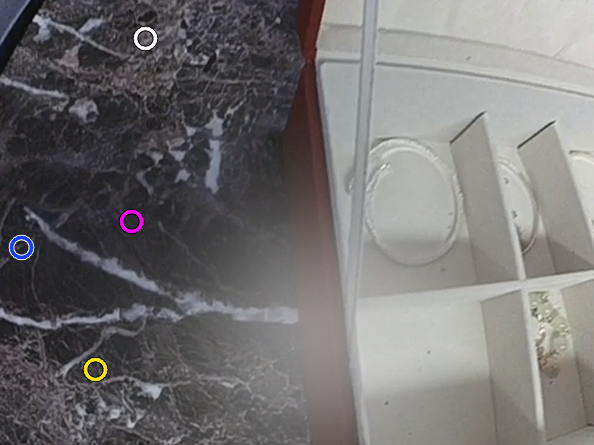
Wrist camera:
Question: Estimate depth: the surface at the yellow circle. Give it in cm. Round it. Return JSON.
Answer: {"result_cm": 17}

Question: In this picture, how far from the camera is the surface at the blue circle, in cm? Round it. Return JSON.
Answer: {"result_cm": 18}

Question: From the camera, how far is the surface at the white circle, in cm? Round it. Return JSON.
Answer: {"result_cm": 22}

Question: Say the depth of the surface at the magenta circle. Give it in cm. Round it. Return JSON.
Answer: {"result_cm": 19}

